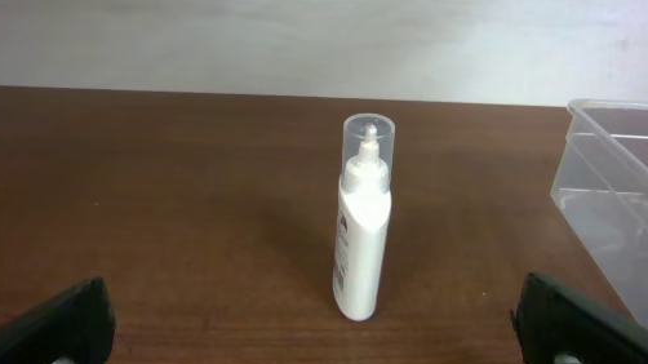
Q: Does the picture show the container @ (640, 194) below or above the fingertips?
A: Above
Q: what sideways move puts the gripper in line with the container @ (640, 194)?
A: Right by 0.225 metres
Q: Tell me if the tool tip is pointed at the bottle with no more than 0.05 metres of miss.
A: No
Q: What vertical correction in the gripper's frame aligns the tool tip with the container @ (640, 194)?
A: Down by 0.083 metres
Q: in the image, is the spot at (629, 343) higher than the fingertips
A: No
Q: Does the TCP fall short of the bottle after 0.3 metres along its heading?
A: No
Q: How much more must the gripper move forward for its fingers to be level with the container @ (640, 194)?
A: ~0.177 metres
